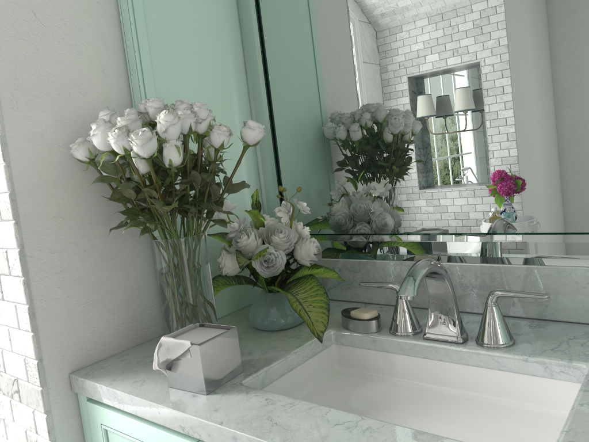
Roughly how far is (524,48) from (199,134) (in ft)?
2.56

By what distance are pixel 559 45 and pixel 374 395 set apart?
0.90m

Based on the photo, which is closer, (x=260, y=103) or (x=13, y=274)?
(x=13, y=274)

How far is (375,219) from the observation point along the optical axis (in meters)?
1.50

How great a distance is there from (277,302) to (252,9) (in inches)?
37.1

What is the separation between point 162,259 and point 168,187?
0.59 ft

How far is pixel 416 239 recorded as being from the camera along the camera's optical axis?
55.4 inches

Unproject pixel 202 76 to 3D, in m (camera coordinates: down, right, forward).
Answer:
(-0.38, -0.28, 1.56)

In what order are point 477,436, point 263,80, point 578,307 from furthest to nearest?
point 263,80 → point 578,307 → point 477,436

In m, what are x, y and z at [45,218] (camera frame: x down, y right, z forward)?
(0.05, -0.60, 1.23)

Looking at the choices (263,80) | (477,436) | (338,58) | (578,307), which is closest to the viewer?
(477,436)

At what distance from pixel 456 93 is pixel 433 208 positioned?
0.31 m

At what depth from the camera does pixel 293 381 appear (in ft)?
4.01

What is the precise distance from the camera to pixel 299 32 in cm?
157

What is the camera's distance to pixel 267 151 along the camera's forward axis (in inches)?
67.0

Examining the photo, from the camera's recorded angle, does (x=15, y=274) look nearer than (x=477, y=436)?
No

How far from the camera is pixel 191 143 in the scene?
152 cm

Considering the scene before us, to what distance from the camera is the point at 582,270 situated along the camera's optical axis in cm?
116

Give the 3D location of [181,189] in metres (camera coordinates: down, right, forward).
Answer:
(-0.02, -0.26, 1.17)

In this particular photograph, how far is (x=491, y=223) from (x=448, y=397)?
17.2 inches

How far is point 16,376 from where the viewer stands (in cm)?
128

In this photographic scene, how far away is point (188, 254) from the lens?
3.96 feet

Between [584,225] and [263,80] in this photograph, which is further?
[263,80]
